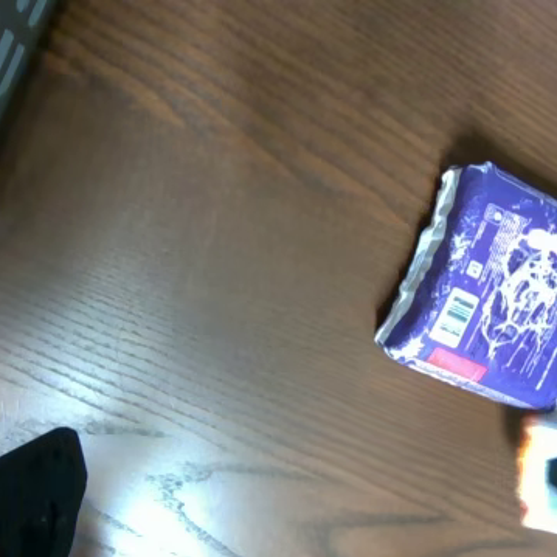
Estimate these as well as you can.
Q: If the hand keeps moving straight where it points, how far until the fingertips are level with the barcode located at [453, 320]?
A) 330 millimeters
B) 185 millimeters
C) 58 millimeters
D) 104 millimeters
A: B) 185 millimeters
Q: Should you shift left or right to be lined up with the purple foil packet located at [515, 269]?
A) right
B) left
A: A) right
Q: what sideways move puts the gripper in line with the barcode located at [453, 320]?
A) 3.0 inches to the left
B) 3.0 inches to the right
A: B) 3.0 inches to the right
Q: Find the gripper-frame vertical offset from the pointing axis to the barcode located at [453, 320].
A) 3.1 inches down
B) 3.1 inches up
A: A) 3.1 inches down
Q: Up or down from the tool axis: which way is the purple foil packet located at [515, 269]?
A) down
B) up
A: A) down
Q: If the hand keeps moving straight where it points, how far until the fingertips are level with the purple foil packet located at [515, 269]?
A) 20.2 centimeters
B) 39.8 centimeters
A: A) 20.2 centimeters
